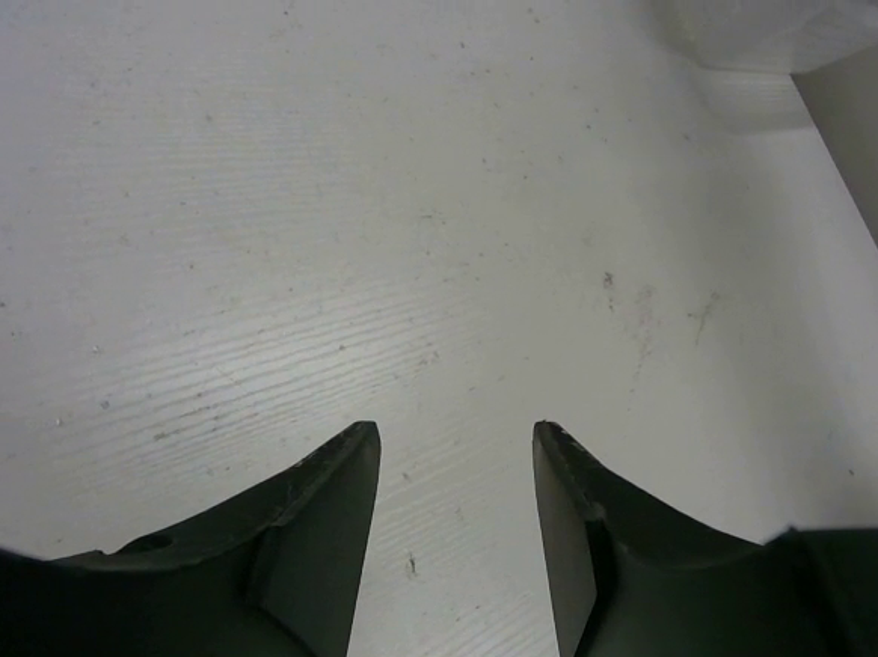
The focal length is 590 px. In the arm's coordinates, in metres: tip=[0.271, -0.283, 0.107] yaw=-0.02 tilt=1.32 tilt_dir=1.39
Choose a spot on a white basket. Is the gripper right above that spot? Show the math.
White basket: at (776, 36)
Spot straight below the gripper: (332, 494)
Gap right in the picture ≈ 0.281 m
Gap up in the picture ≈ 0.351 m
Picture right, in the arm's axes = (cos(yaw), sin(yaw)) = (cos(-0.02), sin(-0.02)) = (1.000, -0.020)
Picture up, in the arm's axes = (-sin(yaw), cos(yaw)) = (0.020, 1.000)
Move = gap right * picture right + gap up * picture up = 0.281 * (1.000, -0.020) + 0.351 * (0.020, 1.000) = (0.288, 0.345) m
Goal = tip + move = (0.271, -0.283) + (0.288, 0.345) = (0.559, 0.062) m
Distance to move = sqrt(0.288^2 + 0.345^2) = 0.449 m
Lined up (within 0.02 m)? 0.449 >= 0.02, so no
